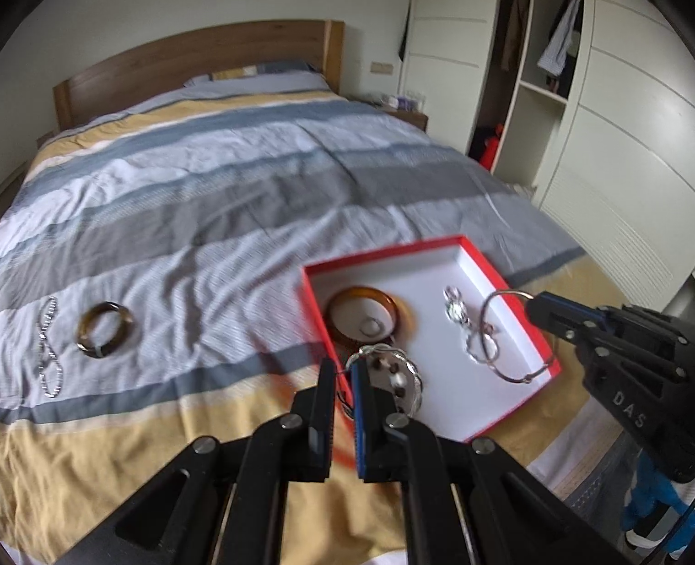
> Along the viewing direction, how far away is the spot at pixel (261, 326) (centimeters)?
25.9 centimeters
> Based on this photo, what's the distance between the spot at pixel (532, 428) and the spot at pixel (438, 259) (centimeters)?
22.8 centimeters
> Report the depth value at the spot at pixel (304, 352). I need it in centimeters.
24.4 centimeters
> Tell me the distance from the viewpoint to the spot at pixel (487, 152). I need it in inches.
52.6 inches
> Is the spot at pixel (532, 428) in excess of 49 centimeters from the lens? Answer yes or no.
No
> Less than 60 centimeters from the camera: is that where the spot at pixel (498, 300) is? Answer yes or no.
Yes
